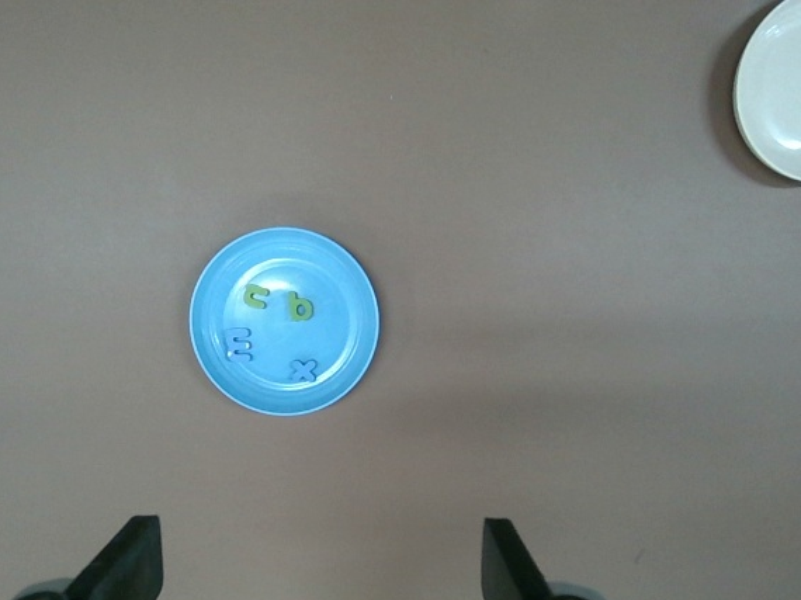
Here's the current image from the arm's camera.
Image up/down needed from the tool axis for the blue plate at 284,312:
up
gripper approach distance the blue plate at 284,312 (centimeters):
43.6
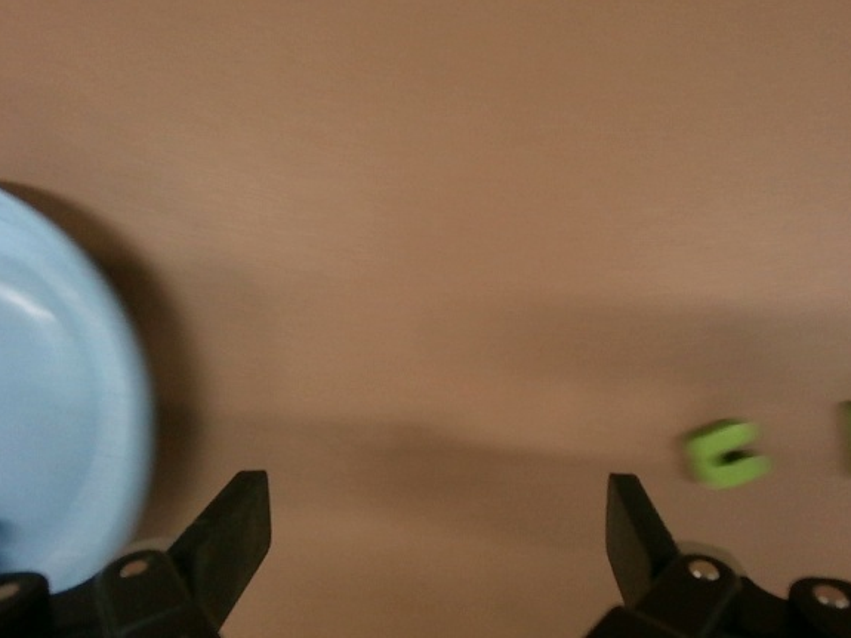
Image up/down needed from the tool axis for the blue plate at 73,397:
up
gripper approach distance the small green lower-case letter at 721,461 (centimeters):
6.8
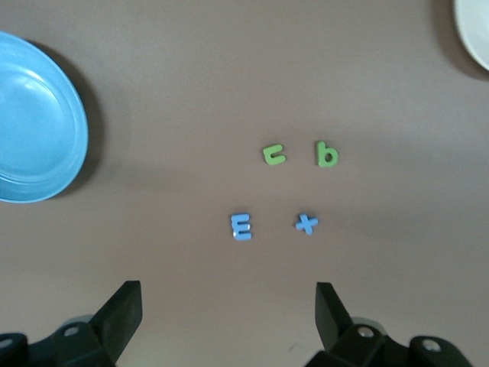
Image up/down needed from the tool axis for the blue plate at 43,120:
up
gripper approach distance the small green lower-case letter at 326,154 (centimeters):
22.1
